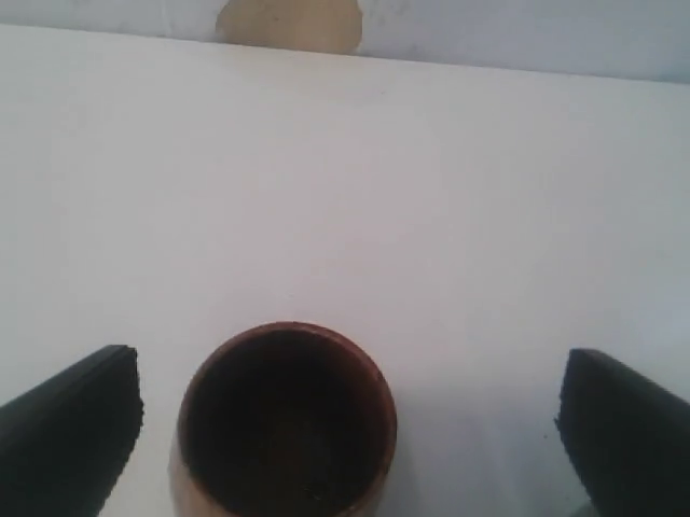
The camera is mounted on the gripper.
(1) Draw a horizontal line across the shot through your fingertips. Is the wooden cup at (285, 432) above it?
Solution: no
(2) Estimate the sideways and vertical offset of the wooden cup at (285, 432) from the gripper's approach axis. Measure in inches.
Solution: 1.0 inches left and 3.4 inches down
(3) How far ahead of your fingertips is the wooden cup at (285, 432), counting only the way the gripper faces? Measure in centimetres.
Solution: 8.2 centimetres
